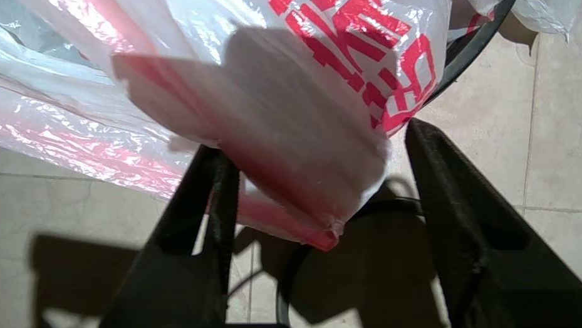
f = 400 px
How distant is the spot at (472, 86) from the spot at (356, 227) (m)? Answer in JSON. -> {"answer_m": 0.20}
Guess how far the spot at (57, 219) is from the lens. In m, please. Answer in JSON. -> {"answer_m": 0.47}
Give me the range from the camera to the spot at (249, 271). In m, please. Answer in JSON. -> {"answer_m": 0.47}
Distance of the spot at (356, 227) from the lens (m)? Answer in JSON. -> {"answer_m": 0.46}
